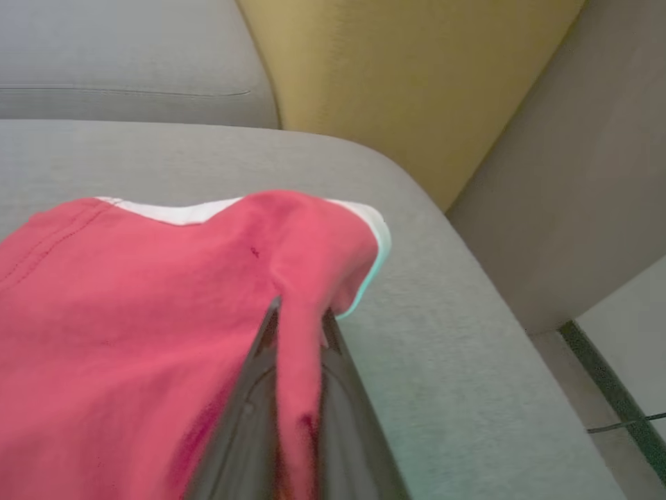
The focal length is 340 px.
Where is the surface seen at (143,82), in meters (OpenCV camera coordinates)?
(-0.222, -0.197, 0.392)

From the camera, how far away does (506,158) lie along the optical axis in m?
0.548

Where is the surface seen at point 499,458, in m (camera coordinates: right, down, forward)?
(0.083, 0.104, 0.170)

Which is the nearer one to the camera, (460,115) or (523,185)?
(460,115)

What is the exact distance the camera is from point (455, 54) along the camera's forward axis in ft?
1.314

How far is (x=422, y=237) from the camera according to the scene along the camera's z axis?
0.943 feet

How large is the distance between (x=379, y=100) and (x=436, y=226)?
0.619 ft

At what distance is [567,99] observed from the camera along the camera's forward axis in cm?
47.2

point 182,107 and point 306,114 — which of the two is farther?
point 306,114

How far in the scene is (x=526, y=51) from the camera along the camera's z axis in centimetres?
42.9

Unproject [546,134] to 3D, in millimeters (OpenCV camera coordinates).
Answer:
(286, -155, 500)

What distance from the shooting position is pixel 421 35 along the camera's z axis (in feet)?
1.232

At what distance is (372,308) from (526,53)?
0.396 m

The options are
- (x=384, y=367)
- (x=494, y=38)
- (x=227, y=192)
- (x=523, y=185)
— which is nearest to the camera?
(x=384, y=367)

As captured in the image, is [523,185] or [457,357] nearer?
[457,357]

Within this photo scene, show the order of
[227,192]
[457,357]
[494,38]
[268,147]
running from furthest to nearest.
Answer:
[494,38] > [268,147] > [227,192] > [457,357]

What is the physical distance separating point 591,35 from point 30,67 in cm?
64.5

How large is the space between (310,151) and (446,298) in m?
0.191

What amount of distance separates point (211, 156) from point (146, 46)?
0.909 feet

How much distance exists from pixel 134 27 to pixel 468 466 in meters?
0.608

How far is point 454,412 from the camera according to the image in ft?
0.592

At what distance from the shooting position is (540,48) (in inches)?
17.04

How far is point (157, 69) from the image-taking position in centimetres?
40.8
